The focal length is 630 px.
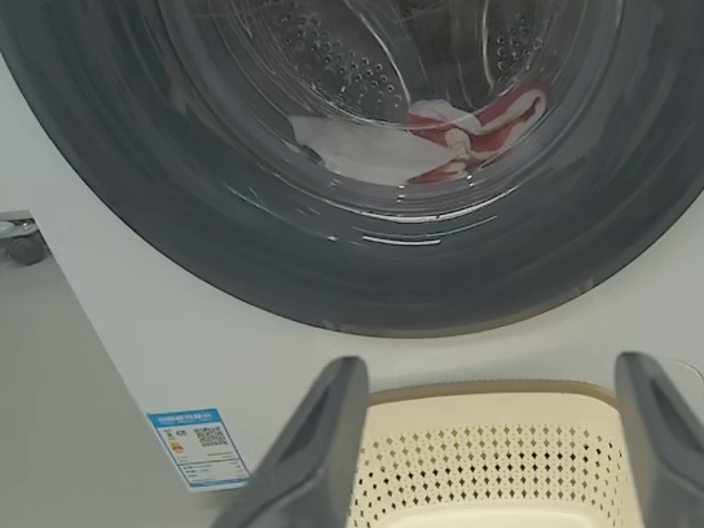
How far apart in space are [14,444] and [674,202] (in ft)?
2.59

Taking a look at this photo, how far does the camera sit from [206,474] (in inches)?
25.33

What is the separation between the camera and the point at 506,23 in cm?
46.4

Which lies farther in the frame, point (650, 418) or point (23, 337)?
point (23, 337)

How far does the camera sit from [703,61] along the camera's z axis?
1.205 ft

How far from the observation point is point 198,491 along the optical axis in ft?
2.17

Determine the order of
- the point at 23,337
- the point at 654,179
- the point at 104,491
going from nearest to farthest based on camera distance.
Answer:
the point at 654,179, the point at 104,491, the point at 23,337

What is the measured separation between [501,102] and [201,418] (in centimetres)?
38.3

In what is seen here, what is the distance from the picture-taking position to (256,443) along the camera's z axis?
0.61 metres

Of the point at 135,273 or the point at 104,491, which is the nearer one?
the point at 135,273

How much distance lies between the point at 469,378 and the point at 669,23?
32.4 centimetres

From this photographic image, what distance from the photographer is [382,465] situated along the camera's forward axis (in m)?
0.57

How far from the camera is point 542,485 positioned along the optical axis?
560 millimetres

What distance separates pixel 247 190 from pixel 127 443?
0.45 meters

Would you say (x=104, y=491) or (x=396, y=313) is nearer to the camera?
(x=396, y=313)

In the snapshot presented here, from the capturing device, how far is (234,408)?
594 millimetres

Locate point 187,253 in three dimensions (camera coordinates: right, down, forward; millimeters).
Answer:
(-113, -7, 483)

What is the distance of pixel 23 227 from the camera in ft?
4.11

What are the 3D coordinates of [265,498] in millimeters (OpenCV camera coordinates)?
(-11, 30, 82)

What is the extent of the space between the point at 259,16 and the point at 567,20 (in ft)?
0.71

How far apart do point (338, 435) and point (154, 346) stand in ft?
1.65

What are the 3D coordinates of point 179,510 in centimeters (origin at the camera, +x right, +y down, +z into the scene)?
(-17.4, 25.4, 68.1)

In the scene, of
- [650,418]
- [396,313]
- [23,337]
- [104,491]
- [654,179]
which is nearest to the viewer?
[650,418]
